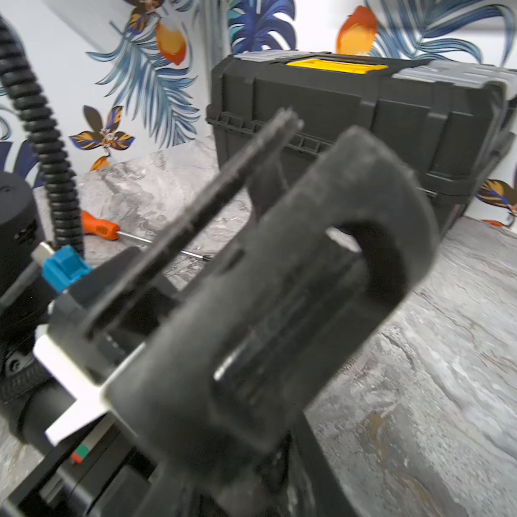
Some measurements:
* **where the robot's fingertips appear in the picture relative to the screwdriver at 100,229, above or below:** below
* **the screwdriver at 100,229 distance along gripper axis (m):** 0.317
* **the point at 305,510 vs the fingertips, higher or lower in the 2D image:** lower
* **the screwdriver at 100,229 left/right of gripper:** left
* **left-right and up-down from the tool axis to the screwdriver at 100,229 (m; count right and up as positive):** (-0.212, -0.068)
